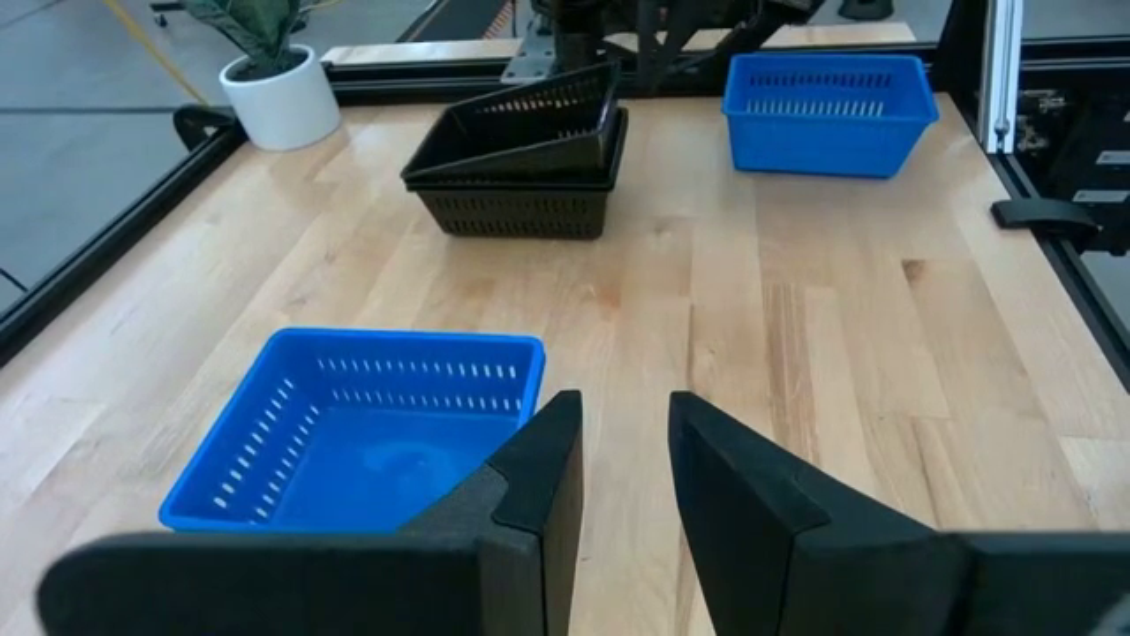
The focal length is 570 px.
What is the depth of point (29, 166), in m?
2.647
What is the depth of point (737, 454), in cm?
7.8
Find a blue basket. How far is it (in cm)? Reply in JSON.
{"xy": [814, 126], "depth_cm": 43.8}
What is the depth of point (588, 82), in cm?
45.9
